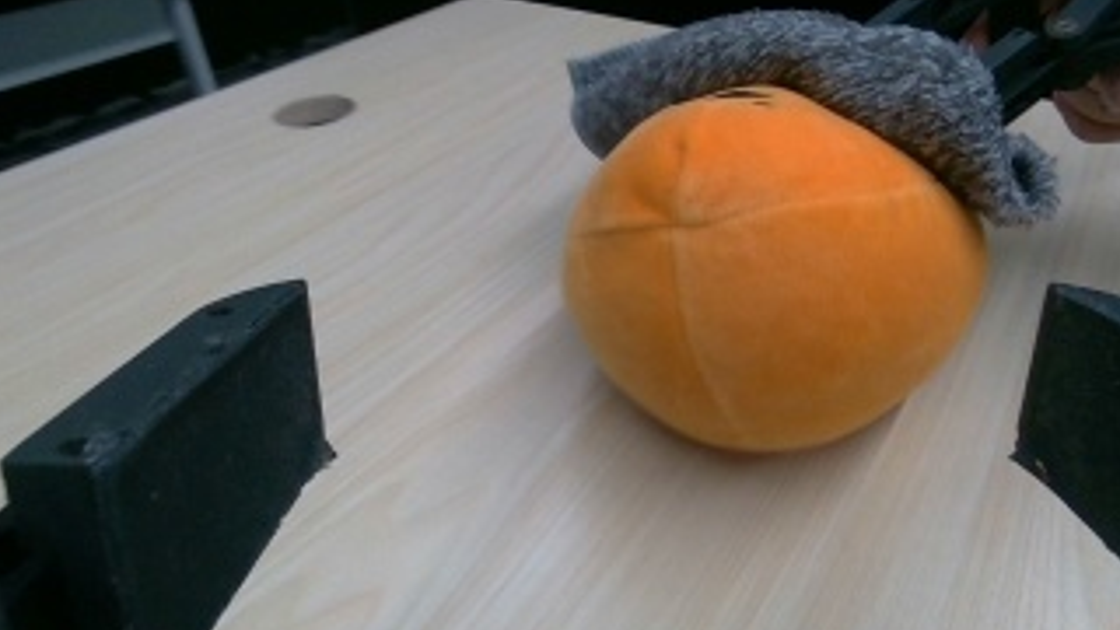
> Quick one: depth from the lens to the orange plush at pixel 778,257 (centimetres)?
18.7
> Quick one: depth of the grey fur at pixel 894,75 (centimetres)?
20.9
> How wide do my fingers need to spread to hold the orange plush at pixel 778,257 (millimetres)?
107
